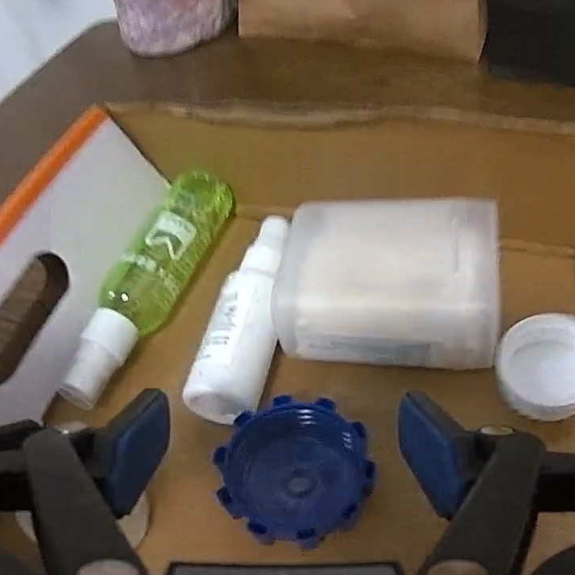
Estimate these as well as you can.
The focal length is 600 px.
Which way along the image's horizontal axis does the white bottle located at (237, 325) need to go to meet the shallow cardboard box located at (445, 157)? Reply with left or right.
Right
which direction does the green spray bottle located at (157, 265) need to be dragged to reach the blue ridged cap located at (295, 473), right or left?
Right
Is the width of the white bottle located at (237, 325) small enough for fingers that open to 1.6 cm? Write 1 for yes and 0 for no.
0
